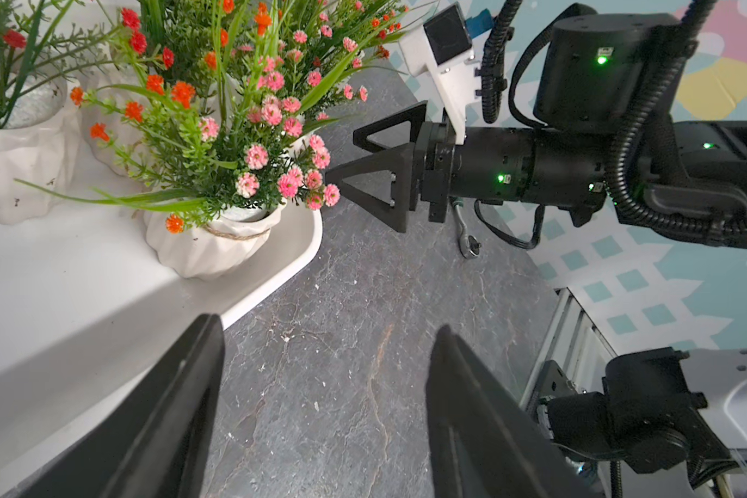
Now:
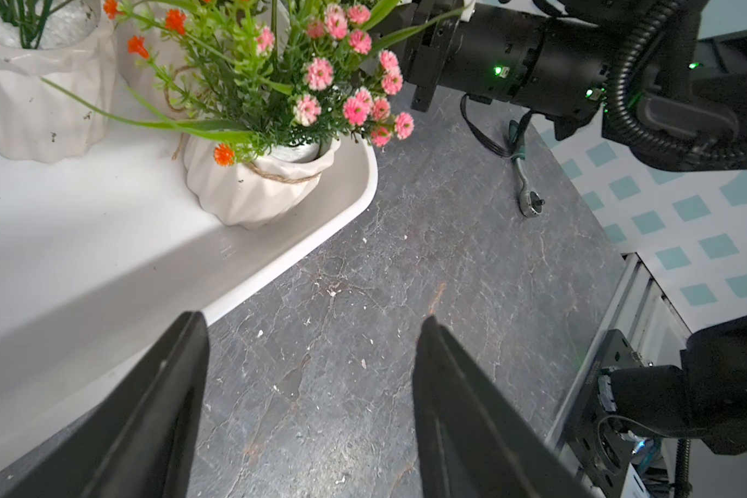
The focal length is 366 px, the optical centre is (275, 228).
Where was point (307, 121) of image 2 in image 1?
[247, 194]
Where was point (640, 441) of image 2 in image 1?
[578, 466]
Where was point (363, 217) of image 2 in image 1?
[315, 264]
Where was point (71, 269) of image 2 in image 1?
[29, 326]
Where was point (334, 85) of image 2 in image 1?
[272, 163]
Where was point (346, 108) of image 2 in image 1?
[279, 183]
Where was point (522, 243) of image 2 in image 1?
[464, 283]
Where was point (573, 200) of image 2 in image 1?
[508, 242]
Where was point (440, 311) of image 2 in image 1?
[390, 350]
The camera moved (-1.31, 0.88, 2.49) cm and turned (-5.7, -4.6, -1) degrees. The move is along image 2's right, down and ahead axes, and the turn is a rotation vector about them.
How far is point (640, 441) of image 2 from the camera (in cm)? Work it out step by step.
Match in image 1: (578, 466)
Lens distortion: small, but non-square pixels can throw off triangulation
Depth ≈ 37.1 cm
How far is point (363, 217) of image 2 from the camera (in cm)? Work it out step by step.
Match in image 1: (315, 264)
Lens distortion: small
With the camera's turn undone = (315, 264) rotated by (5.7, 4.6, 1) degrees = (344, 229)
Shift in x = 344 - 363 = -19 px
Pixels from centre = 344 - 275 = 69 px
Depth = (focal length × move right - pixels from centre × move ahead) / shift = (366 × (-1.31) - 69 × 2.49) / (-19) = (-479.46 - 171.81) / (-19) = -651.27 / (-19) = 34.3 cm
